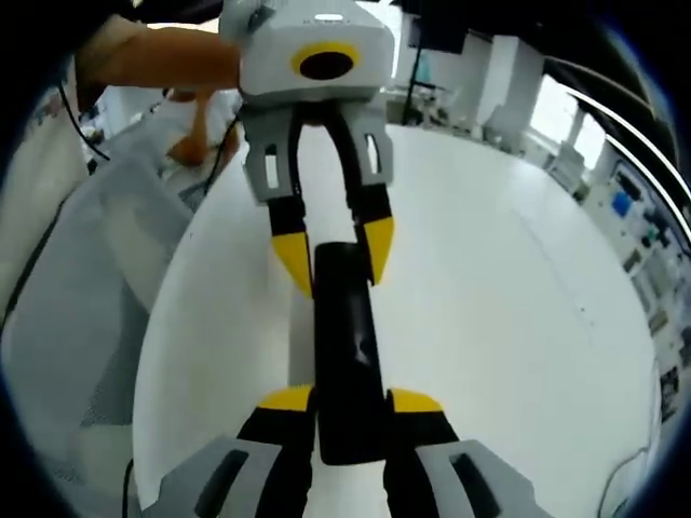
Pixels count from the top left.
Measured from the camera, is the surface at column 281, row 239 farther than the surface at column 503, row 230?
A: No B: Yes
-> A
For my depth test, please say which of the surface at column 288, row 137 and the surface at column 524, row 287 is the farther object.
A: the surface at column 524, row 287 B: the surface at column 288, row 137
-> A
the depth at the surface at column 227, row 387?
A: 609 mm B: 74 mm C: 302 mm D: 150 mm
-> D
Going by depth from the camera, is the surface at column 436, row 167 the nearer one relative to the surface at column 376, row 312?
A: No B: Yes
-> A
